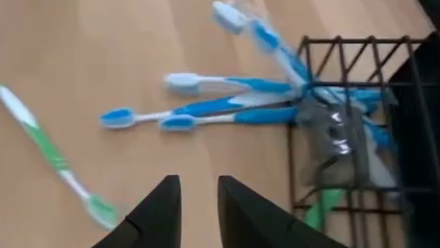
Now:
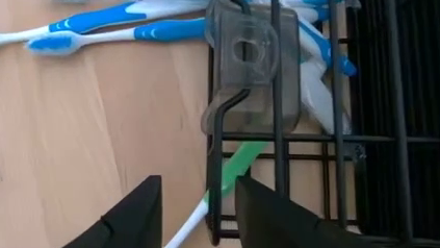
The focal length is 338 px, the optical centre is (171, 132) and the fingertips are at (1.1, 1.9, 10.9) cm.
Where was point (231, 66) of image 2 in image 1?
[322, 141]
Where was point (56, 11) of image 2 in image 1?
[175, 100]
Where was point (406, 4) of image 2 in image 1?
[431, 107]
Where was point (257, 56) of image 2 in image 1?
[339, 135]
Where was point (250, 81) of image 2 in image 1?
[337, 152]
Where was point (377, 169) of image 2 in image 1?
[423, 216]
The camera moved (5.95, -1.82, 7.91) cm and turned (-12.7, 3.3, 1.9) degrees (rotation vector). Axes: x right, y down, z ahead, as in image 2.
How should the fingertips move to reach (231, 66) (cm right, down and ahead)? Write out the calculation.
Same point in image 1: (322, 141)
Lens distortion: small
Without the rotation = (322, 141) rotated by (12.7, -3.3, -1.9) degrees = (301, 61)
Parallax in x = 301 - 231 = 70 px
Pixels from centre = 301 - 171 = 130 px
Depth = (focal length · move right - pixels from centre · move ahead) / parallax = (338 · 5.95 - 130 · 7.91) / 70 = (2011.1 - 1028.3) / 70 = 982.8 / 70 = 14.0 cm
Right of the camera = (x - centre x) · depth / focal length = (231 - 171) · 14.0 / 338 = 2.5 cm
Down from the camera = (y - centre y) · depth / focal length = (66 - 132) · 14.0 / 338 = -2.7 cm
Offset = (right, down, depth) - fingertips = (2.5, -2.7, 14.0) - (1.1, 1.9, 10.9) = (1.4, -4.6, 3.1) cm
If I closed now, would that point be between the fingertips? no
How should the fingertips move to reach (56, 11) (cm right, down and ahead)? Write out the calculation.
Same point in image 1: (175, 100)
Lens distortion: small
Without the rotation = (175, 100) rotated by (12.7, -3.3, -1.9) degrees = (153, 22)
Parallax in x = 153 - 56 = 97 px
Pixels from centre = 153 - 171 = -18 px
Depth = (focal length · move right - pixels from centre · move ahead) / parallax = (338 · 5.95 - (-18) · 7.91) / 97 = (2011.1 - (-142.38)) / 97 = 2153.48 / 97 = 22.2 cm
Right of the camera = (x - centre x) · depth / focal length = (56 - 171) · 22.2 / 338 = -7.6 cm
Down from the camera = (y - centre y) · depth / focal length = (11 - 132) · 22.2 / 338 = -7.9 cm
Offset = (right, down, depth) - fingertips = (-7.6, -7.9, 22.2) - (1.1, 1.9, 10.9) = (-8.7, -9.8, 11.3) cm
If I closed now, would that point be between the fingertips? no
